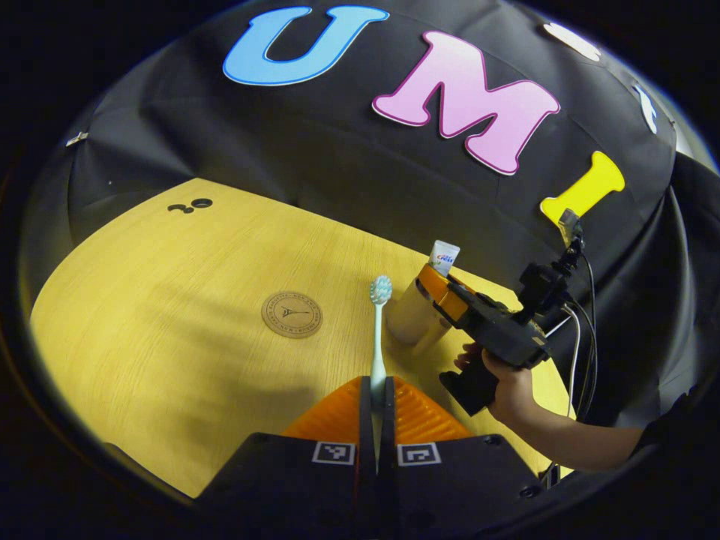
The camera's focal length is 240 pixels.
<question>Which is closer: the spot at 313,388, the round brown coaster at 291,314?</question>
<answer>The spot at 313,388.</answer>
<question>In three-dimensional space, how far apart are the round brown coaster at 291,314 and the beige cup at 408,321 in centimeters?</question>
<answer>16.8 centimeters.</answer>
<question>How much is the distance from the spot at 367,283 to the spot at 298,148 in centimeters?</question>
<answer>36.8 centimeters.</answer>
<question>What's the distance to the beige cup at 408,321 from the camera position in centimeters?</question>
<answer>33.5 centimeters.</answer>
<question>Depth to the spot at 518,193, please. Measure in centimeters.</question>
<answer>47.5 centimeters.</answer>
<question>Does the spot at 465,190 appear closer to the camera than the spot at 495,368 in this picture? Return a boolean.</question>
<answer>False</answer>
